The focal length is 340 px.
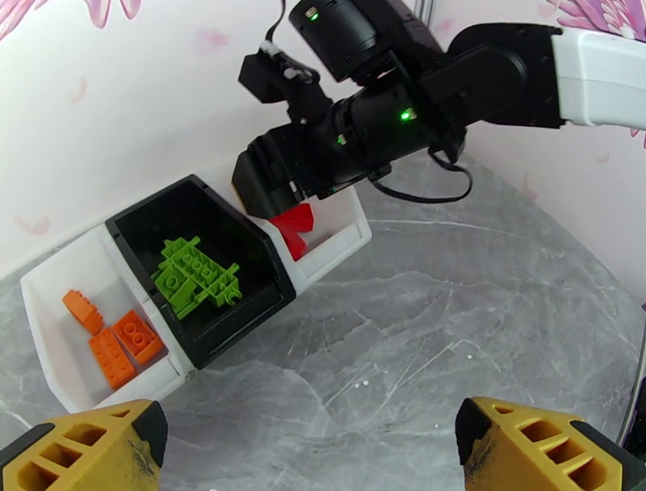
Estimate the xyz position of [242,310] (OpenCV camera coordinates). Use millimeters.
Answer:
(-64, 48, 296)

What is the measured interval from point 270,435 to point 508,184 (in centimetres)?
58.8

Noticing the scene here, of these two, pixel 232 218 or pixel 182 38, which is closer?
pixel 232 218

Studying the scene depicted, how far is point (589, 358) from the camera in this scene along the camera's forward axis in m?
0.314

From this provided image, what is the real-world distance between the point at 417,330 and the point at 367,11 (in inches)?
11.86

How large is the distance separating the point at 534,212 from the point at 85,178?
0.736 metres

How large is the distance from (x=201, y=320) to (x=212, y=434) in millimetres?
117

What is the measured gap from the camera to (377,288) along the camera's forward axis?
0.376 m

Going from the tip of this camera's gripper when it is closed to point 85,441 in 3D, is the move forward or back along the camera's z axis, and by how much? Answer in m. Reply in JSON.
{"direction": "back", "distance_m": 0.026}

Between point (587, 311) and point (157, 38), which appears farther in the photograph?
point (587, 311)

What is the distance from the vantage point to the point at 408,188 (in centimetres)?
50.9

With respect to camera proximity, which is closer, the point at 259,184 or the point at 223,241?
the point at 259,184

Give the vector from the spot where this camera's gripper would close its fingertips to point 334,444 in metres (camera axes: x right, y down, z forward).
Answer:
(0.016, 0.115, 0.170)

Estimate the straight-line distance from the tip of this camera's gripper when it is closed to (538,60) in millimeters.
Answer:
179

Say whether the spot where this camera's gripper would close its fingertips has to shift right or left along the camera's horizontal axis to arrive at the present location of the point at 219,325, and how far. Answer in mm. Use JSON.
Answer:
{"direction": "left", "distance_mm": 85}

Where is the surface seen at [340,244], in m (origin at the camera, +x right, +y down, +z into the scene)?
(0.028, -0.013, 0.363)

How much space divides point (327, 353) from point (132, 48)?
1.432ft

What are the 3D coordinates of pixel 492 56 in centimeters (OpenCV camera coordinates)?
(8.4, -9.3, 11.8)

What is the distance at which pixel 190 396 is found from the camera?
0.277 m

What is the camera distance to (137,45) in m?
0.320

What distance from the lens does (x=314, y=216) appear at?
0.433 m

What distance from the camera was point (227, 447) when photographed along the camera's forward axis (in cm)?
25.0

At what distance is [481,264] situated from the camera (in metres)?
0.412

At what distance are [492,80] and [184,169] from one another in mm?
470

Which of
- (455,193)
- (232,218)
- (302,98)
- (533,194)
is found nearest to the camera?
(302,98)

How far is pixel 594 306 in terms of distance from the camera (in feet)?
1.225

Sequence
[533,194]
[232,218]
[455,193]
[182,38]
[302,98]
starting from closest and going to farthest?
1. [302,98]
2. [232,218]
3. [182,38]
4. [455,193]
5. [533,194]
